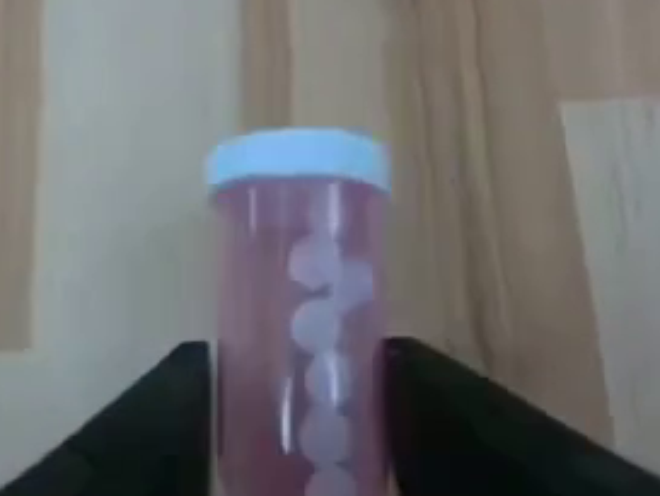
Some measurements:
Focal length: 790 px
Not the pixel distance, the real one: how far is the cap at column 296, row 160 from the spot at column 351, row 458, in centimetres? approx. 3.7 cm
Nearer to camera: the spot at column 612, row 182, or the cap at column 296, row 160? the cap at column 296, row 160
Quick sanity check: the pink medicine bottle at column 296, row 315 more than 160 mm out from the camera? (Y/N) N
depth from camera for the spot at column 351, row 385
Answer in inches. approx. 3.9 in
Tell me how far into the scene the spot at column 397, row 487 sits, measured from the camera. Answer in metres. approx. 0.102 m
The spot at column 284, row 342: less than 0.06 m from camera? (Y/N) N
